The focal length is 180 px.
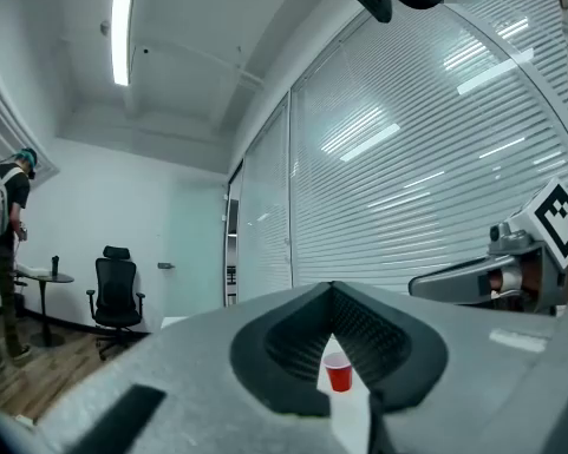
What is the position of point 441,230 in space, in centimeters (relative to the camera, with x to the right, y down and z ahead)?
(40.8, 2.6, 35.9)

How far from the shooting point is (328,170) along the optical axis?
0.769 meters

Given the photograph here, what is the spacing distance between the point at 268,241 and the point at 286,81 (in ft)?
4.693

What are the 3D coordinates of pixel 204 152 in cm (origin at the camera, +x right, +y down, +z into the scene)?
(-143.6, -124.2, 294.7)

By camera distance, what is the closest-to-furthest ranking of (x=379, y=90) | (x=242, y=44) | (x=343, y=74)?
(x=379, y=90) → (x=343, y=74) → (x=242, y=44)

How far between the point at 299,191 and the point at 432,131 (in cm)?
70.0

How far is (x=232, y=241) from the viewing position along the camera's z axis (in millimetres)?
2886

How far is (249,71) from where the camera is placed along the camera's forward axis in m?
2.076

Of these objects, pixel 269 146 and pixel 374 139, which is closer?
pixel 374 139

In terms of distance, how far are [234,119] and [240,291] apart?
294.8cm

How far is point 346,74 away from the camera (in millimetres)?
693

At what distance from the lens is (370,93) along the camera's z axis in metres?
0.563

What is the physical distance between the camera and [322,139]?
824mm

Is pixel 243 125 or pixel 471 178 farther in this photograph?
pixel 243 125

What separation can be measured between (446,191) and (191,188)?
10.209 feet

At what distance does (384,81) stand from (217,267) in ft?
9.442

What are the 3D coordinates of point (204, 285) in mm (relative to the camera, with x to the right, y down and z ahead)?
(-1153, 862, 2589)

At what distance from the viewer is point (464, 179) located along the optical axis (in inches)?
11.70

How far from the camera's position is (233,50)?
1.637m

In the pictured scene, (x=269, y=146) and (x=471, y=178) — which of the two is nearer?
(x=471, y=178)

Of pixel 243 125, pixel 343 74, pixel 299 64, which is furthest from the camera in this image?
pixel 243 125

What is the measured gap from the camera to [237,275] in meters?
1.825

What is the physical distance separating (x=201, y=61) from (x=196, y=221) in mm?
2270
